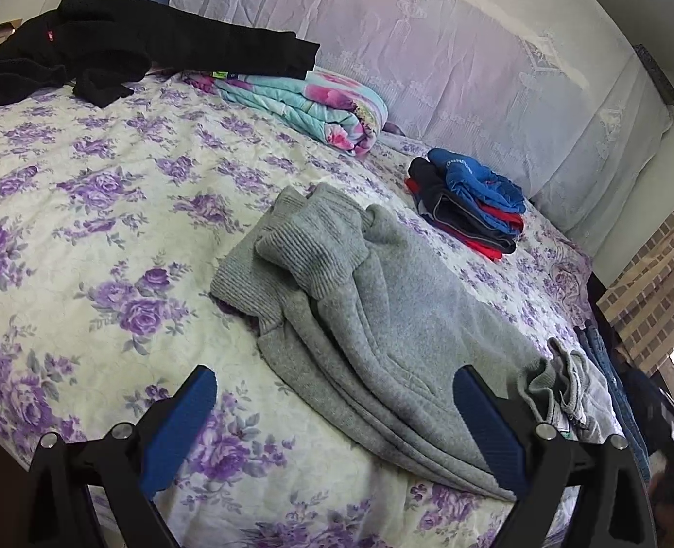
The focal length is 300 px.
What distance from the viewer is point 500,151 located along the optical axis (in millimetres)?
834

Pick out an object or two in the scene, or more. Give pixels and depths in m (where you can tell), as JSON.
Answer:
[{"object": "bed", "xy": [71, 220]}, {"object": "pale lace-covered headboard", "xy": [435, 49]}, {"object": "black garment", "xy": [134, 59]}, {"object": "folded floral blanket", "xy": [318, 97], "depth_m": 0.506}, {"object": "grey pants", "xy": [387, 327], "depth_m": 0.173}]

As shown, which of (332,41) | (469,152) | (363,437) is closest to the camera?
(363,437)

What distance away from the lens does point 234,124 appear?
0.400 metres

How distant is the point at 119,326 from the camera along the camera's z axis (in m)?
0.112

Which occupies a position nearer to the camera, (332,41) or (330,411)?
(330,411)

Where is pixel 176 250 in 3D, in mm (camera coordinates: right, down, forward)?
(-97, -15, 162)

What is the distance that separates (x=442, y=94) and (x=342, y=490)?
3.334ft

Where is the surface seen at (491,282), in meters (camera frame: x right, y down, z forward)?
(0.273, 0.013, 0.481)

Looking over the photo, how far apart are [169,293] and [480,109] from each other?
101.6 cm

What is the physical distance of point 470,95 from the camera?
2.533ft

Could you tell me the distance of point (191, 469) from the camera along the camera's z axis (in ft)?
0.297

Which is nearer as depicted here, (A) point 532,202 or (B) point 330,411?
(B) point 330,411

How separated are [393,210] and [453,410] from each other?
0.343 m

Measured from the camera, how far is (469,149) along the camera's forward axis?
2.833 feet

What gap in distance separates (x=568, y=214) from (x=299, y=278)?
3.972 feet

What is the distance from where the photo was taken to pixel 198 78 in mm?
483

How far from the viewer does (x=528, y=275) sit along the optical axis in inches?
29.12
